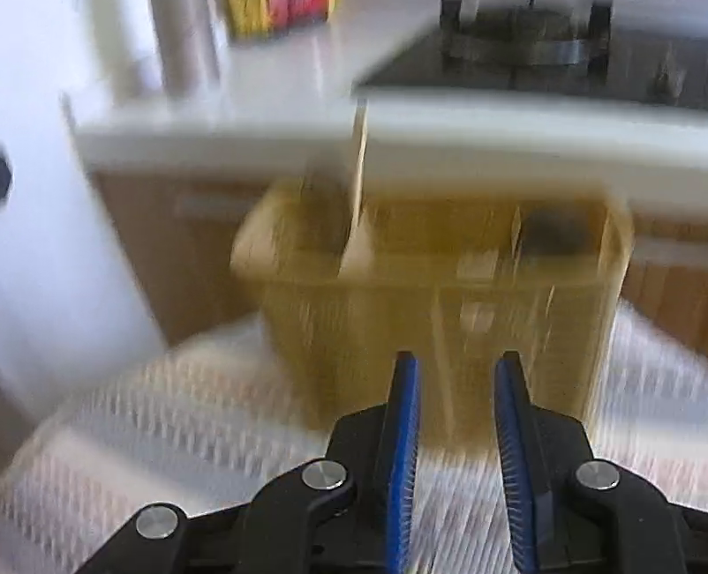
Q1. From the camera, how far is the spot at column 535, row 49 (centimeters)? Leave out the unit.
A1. 55.8

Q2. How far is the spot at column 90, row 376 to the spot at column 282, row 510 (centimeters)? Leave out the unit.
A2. 69.6

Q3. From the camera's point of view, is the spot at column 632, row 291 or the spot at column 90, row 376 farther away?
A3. spot at column 90, row 376

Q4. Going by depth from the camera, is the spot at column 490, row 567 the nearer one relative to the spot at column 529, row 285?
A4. No

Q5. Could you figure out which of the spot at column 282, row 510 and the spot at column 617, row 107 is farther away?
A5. spot at column 617, row 107

